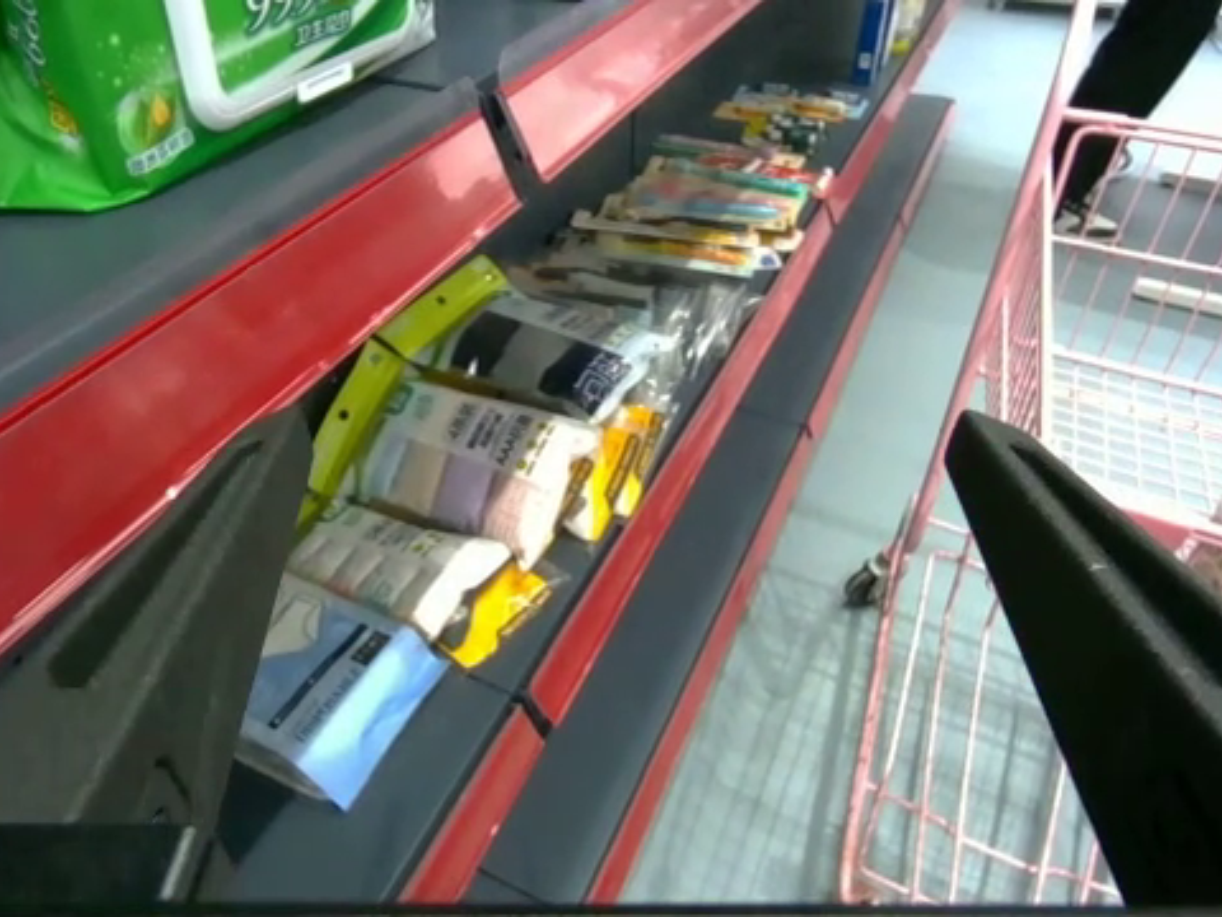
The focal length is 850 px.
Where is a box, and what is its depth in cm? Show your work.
Location: (350, 671)
Endpoints: (289, 786), (369, 610)
Span in pixels = √((369 − 289)² + (786 − 610)²) = 193 px
Real span ≈ 12.7 cm
Distance from the camera = focal length × real span ÷ span in pixels = 850 × 12.7 ÷ 193 = 55.9 cm
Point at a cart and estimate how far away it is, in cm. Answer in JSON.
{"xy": [1146, 340], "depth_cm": 173.4}
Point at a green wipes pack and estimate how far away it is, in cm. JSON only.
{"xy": [100, 92], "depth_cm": 23.7}
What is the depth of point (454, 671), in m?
0.622
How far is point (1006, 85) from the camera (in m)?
2.678
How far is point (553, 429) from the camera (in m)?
0.697
